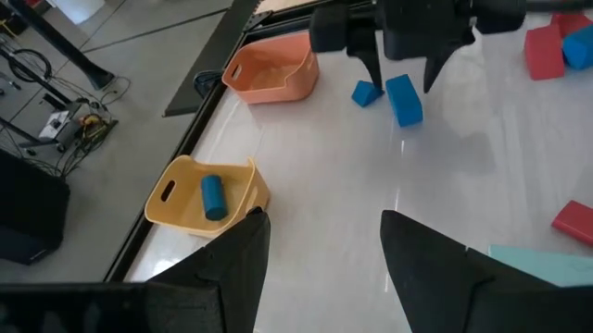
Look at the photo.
> Looking at the image, how far left or right of the fingertips is the blue block at column 406, row 105?
11.9 centimeters right
> Looking at the image, how far left or right of the fingertips is the red block at column 544, row 58?
26.9 centimeters right
